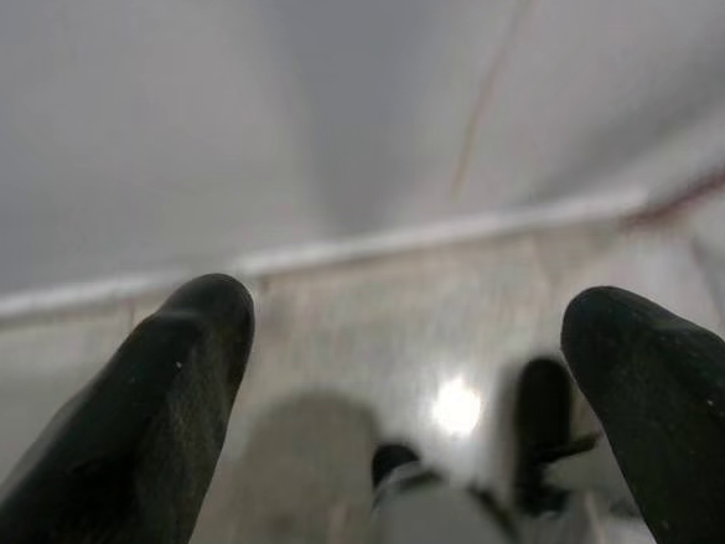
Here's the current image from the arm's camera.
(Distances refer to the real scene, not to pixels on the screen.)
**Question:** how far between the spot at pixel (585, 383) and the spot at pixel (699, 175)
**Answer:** 0.539 meters.

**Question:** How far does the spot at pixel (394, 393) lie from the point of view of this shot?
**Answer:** 0.653 meters.

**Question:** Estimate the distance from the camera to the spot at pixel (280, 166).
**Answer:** 0.323 meters.

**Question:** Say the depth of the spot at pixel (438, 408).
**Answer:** 0.650 meters.

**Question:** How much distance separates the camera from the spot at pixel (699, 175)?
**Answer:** 0.516 meters.

